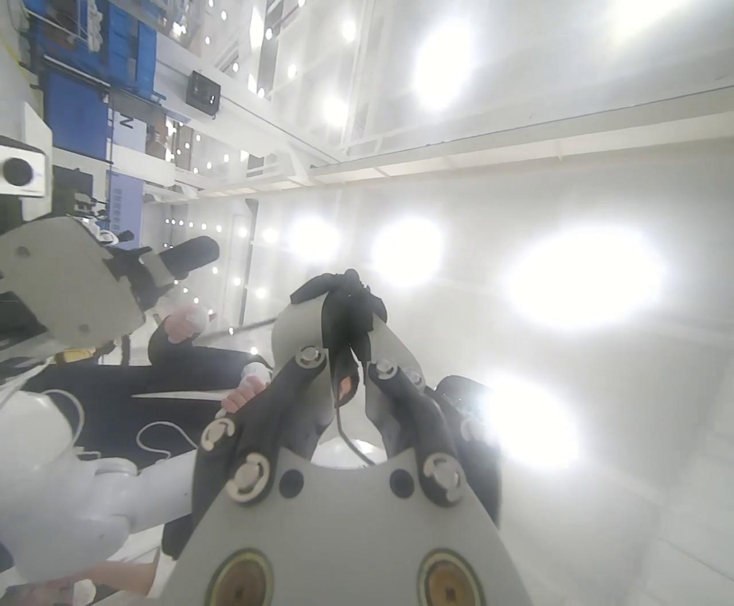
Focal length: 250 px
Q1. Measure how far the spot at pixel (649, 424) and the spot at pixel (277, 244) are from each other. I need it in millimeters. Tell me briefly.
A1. Straight-line distance, the spot at pixel (649, 424) to the spot at pixel (277, 244): 7559mm.

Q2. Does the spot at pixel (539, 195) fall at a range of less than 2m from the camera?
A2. No

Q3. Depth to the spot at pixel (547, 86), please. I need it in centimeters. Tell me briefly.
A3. The camera is separated from the spot at pixel (547, 86) by 323.8cm.

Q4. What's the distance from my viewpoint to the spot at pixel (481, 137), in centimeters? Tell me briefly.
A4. The distance from the camera to the spot at pixel (481, 137) is 372.0cm.

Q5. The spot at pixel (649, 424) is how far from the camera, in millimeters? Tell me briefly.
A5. Along the camera's viewing axis, the spot at pixel (649, 424) is 3472mm out.

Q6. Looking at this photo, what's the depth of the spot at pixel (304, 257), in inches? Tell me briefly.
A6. The spot at pixel (304, 257) appears at a camera distance of 253.1in.

